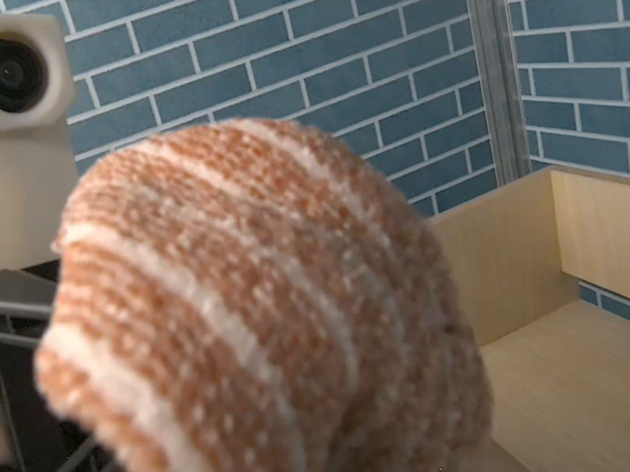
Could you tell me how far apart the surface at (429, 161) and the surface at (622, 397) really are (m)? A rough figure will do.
~0.41 meters

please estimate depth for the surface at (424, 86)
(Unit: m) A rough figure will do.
Somewhere near 0.75 meters.

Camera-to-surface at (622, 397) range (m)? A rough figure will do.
Looks like 0.42 meters.

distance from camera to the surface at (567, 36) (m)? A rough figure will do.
0.69 meters, roughly.

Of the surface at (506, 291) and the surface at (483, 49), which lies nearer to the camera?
The surface at (506, 291) sits closer.

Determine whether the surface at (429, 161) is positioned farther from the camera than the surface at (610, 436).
Yes

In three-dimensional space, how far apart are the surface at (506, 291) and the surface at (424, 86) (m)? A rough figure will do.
The distance is about 0.36 meters.

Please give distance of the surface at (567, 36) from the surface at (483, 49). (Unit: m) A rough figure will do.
Around 0.10 meters.

